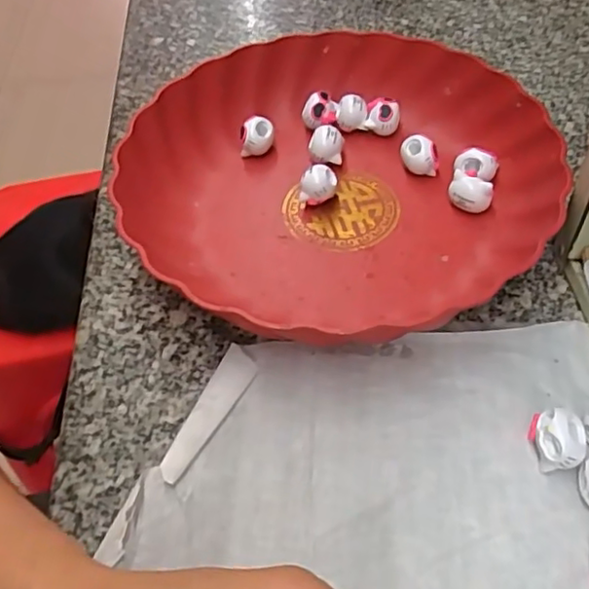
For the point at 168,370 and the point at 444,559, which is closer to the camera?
the point at 444,559

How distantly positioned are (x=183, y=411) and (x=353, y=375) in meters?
0.082

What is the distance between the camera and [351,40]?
41.1 centimetres

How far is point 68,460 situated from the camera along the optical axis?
290 millimetres

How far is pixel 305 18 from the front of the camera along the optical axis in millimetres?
534

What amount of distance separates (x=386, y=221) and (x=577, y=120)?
0.169 metres

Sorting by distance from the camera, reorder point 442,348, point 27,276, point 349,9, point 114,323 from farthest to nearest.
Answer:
point 27,276 → point 349,9 → point 114,323 → point 442,348

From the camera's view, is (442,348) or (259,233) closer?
(442,348)

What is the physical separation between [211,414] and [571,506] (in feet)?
0.527

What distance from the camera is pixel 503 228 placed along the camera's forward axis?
342 mm

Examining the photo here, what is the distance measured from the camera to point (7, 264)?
0.679m

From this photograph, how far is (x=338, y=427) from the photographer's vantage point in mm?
281

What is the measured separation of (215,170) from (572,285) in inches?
9.12

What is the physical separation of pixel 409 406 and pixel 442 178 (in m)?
0.163

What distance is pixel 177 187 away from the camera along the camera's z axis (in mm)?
384

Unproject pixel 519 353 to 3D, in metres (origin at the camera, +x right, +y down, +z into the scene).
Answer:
(0.110, 0.029, 0.295)

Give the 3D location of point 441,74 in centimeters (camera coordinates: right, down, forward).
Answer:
(9.7, -14.5, 39.0)

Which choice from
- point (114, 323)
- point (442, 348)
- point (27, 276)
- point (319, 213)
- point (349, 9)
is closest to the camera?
point (442, 348)

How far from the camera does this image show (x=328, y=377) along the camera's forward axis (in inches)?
11.80

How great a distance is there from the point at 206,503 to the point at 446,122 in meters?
0.282

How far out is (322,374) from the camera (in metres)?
0.301

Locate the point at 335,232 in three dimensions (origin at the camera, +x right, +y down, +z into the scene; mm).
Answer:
(25, -37, 361)

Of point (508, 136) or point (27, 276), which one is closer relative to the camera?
point (508, 136)
